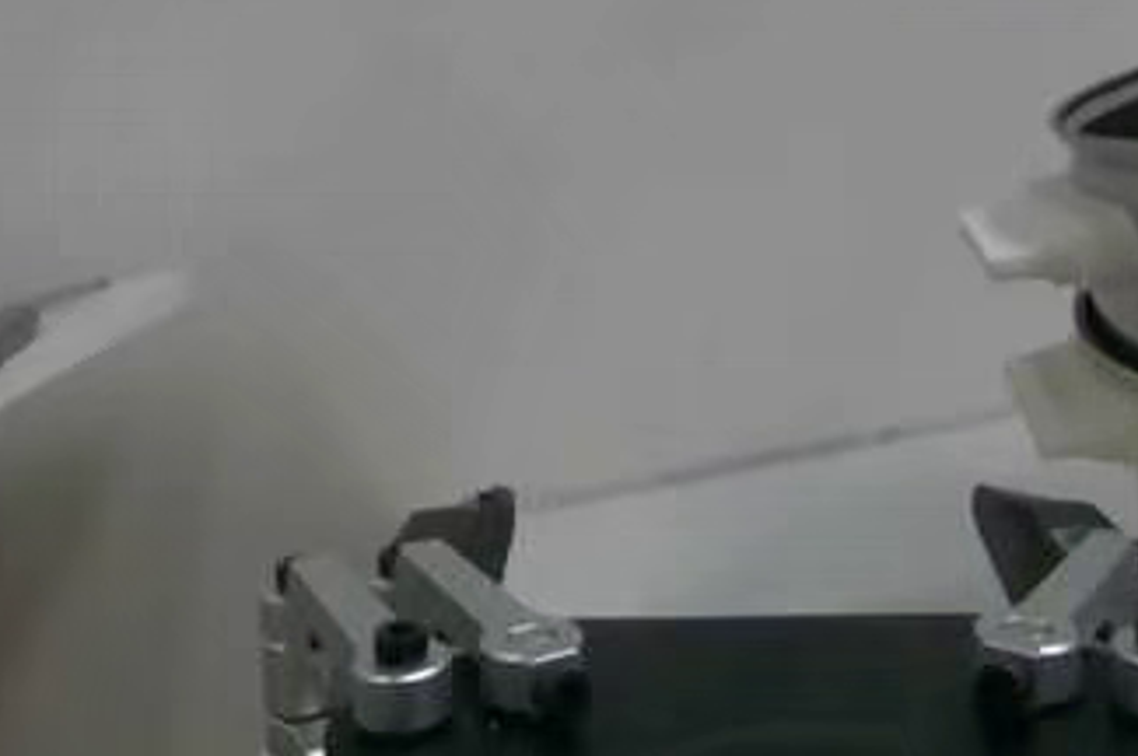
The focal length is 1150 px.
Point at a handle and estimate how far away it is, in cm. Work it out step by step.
Location: (1062, 239)
Edge pixels: (964, 231), (1136, 231)
Apparent size = 1136 - 964 = 172 px
Physical size: about 5.6 cm
Depth = focal length * physical size / apparent size = 1150 * 5.6 / 172 = 37.4 cm
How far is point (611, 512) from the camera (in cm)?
71.7
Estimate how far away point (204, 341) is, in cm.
74.8
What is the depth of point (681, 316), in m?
0.727
